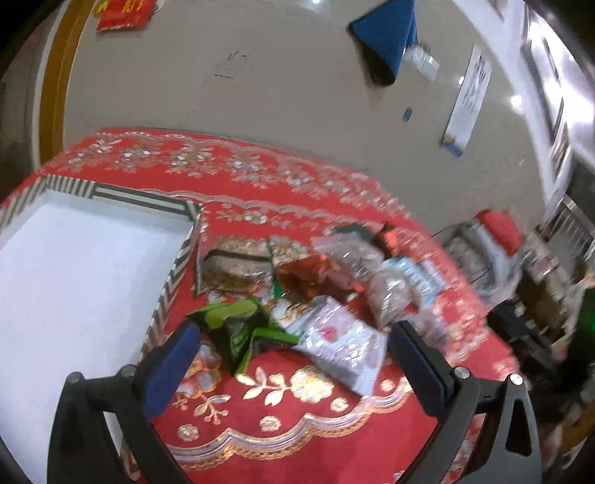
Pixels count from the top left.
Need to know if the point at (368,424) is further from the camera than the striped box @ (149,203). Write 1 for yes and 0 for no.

0

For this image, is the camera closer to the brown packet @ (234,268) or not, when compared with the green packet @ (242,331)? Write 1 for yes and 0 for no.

0

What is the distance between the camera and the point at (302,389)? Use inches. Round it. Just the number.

5

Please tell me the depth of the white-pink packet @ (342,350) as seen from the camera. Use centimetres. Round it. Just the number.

15

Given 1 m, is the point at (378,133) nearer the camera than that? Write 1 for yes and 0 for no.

1

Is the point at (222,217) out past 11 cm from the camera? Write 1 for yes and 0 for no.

1

